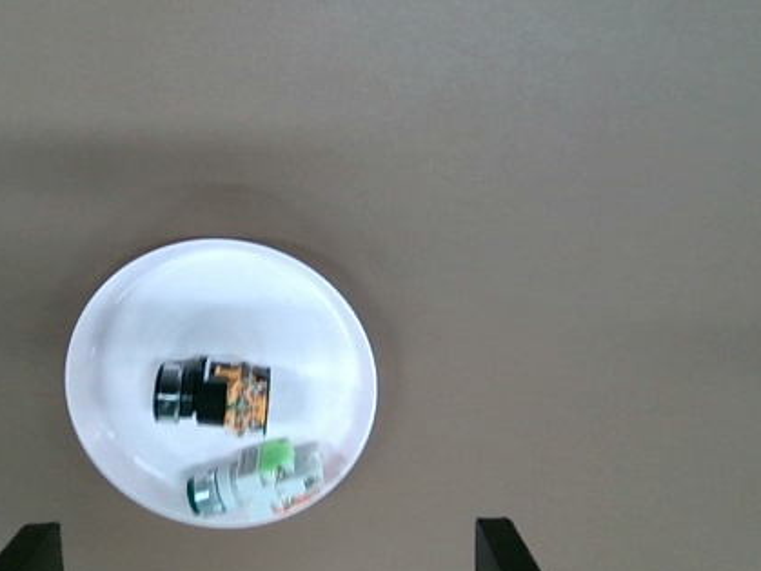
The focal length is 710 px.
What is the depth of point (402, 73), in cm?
38.5
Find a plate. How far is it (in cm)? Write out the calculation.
Position in the image: (220, 300)
Opposite edges: (66, 382), (376, 382)
Size in pixels = 376 - 66 = 310 px
True size: about 18.4 cm
Distance from the camera = focal length * true size / size in pixels = 710 * 18.4 / 310 = 42.1 cm
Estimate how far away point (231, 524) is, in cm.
43.5
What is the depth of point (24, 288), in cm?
41.8
